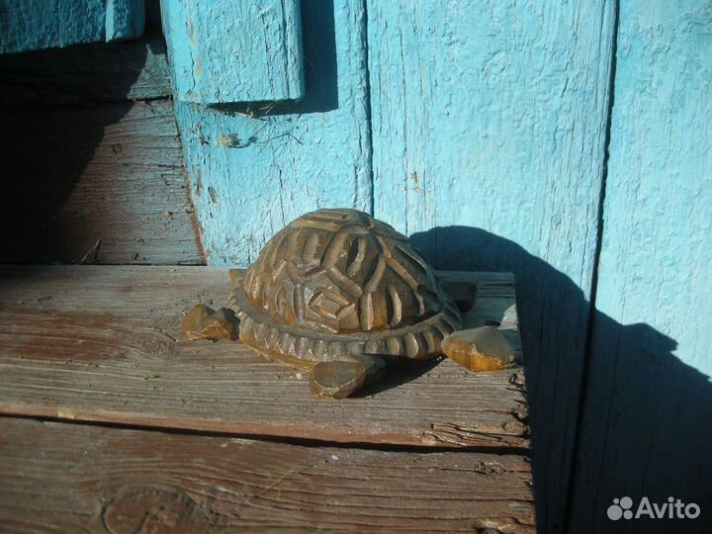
**Estimate depth: the wooden turtle figurine at 346,305. I need it in inches. Digits only.**
27.9

